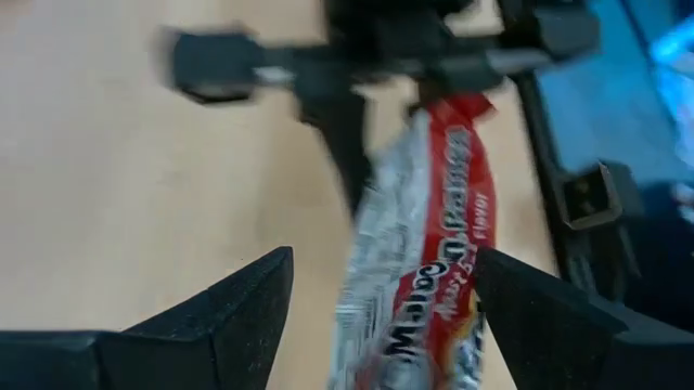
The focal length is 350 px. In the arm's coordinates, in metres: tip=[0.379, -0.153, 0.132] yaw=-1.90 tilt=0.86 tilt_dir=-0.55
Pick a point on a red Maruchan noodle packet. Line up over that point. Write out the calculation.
Red Maruchan noodle packet: pixel (408, 313)
Going straight down, the gripper lands at: (363, 277)
Gap right in the image ≈ 0.013 m
Gap up in the image ≈ -0.014 m
Image right, in the arm's axes = (cos(yaw), sin(yaw)) = (cos(-1.90), sin(-1.90)) = (-0.323, -0.946)
Image up, in the arm's axes = (-sin(yaw), cos(yaw)) = (0.946, -0.323)
Move = gap right × image right + gap up × image up = 0.013 × (-0.323, -0.946) + (-0.014) × (0.946, -0.323) = (-0.017, -0.008) m
Goal = tip + move = (0.379, -0.153) + (-0.017, -0.008) = (0.362, -0.161) m
Length of the move = √((-0.017)² + (-0.008)²) = 0.019 m
Lined up to begin with (within 0.02 m)? 0.019 < 0.02, so yes
